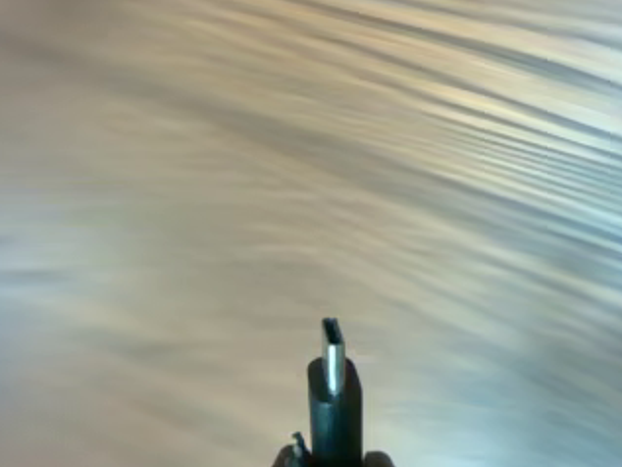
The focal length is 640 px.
How far away does point 40,140 sit from the point where this was shot, in centimeters? Just the number.

26.7

How far away does point 371,446 sit from the point where this was shot, in centimeters? Just the number.

18.6

How far away does point 157,59 sit from the point where this was shot, in centimeters? Just the number.

22.2

How far away does point 189,55 sit from the point where this was shot, in centimeters? Just the number.

21.4

How far away does point 526,405 sit from the point where this was shot, in centimeters? Just the number.

15.7

How far away does point 244,50 sit from the point where this was shot, in centimeters? Just the number.

20.0

What is the distance between the camera and point 10,356, in centimeters? Just the number.

29.7

